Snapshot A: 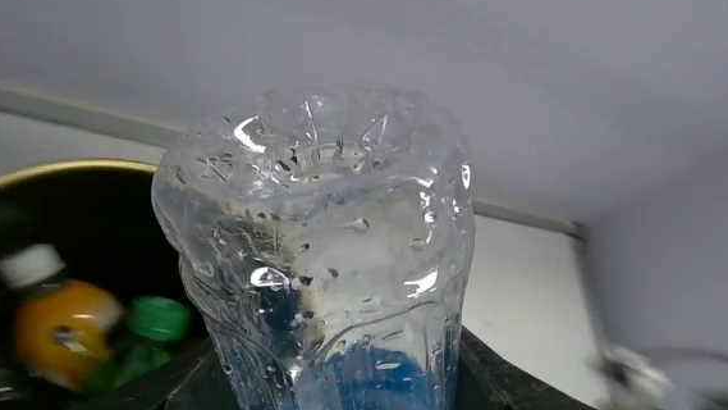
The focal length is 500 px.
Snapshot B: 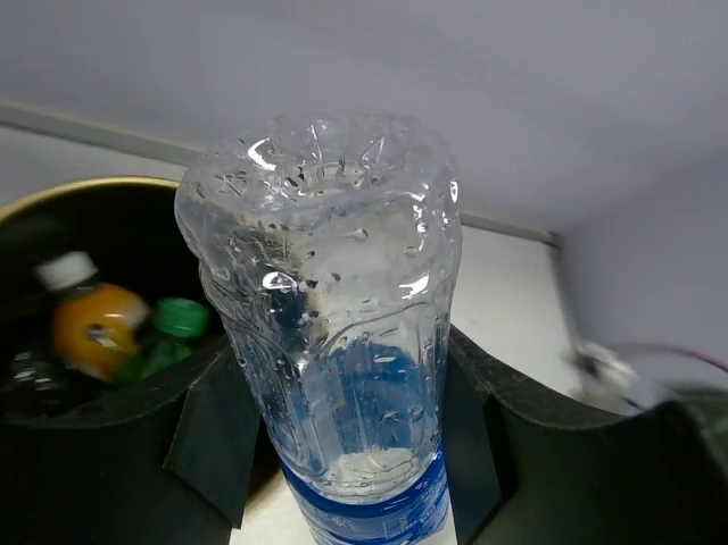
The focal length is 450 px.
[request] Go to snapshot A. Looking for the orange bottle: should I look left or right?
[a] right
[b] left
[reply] b
